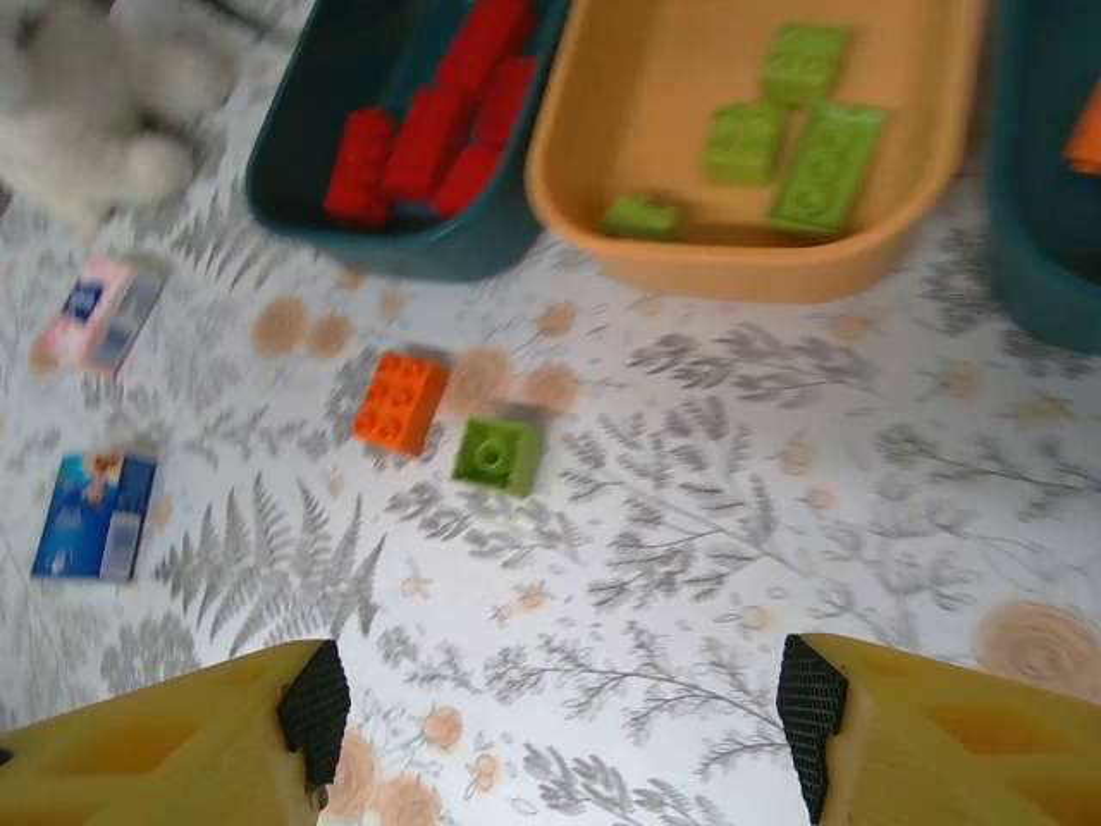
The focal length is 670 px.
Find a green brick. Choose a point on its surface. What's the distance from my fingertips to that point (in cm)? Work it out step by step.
Where the fingertips would meet: pixel (564, 668), depth: about 9.3 cm
Green brick: pixel (496, 453), depth: about 31.2 cm
Forward = object depth - fingertip depth = 31.2 - 9.3 = 21.9 cm
Right of the fingertips: about -2.9 cm
Down from the fingertips: about -1.7 cm
Straight-line distance = sqrt(forward^2 + right^2 + down^2) = sqrt(21.9^2 + (-2.9)^2 + (-1.7)^2) = 22.2 cm
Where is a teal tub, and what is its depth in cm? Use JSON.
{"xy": [465, 255], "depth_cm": 32.5}
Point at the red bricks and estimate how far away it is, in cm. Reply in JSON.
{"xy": [424, 129], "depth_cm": 38.2}
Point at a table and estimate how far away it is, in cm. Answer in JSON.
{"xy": [723, 517], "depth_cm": 28.3}
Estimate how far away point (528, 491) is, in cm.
31.4
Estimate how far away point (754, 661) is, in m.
0.263
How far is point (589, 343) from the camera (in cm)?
33.1
